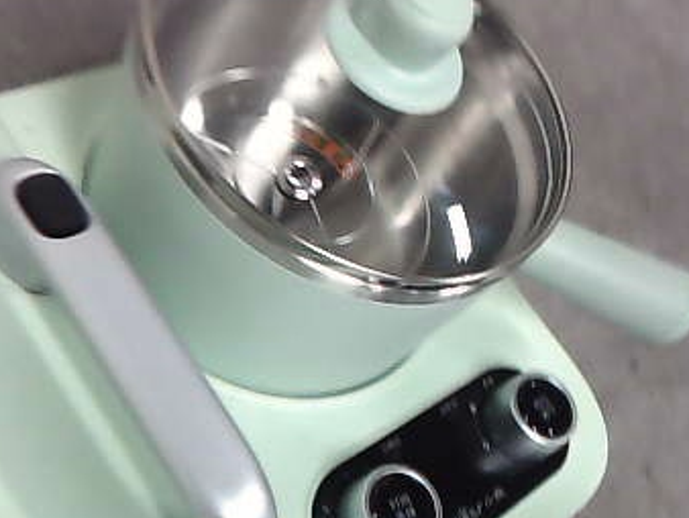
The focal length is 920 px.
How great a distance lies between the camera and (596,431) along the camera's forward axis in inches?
15.82

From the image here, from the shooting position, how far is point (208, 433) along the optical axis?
243mm

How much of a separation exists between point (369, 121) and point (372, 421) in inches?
4.65

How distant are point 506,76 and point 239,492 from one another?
0.196m

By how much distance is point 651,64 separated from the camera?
0.676 metres

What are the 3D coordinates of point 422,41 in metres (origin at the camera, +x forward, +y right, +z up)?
(0.286, 0.023, 0.064)

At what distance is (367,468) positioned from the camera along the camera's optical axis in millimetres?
339

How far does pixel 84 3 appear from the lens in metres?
0.480

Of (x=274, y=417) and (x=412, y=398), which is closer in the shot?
(x=274, y=417)

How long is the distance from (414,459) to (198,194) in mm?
142

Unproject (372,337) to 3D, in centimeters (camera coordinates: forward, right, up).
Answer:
(31.0, 0.9, -2.6)

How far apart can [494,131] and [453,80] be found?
57mm

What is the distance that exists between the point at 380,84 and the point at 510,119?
0.082 m

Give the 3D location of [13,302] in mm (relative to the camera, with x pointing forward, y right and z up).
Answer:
(283, -103, -13)

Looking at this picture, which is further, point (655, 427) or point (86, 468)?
point (655, 427)

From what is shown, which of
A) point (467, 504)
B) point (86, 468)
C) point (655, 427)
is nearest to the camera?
point (86, 468)

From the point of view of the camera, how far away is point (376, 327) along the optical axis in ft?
0.993

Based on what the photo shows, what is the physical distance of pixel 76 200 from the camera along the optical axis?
26.6 cm

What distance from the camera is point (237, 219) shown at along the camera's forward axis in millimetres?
271

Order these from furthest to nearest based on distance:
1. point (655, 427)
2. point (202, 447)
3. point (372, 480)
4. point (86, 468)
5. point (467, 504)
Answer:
point (655, 427) → point (467, 504) → point (372, 480) → point (86, 468) → point (202, 447)

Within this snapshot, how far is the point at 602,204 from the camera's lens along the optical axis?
0.573 meters

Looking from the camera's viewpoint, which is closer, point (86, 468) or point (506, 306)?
point (86, 468)

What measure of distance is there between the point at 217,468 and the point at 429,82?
0.136 meters
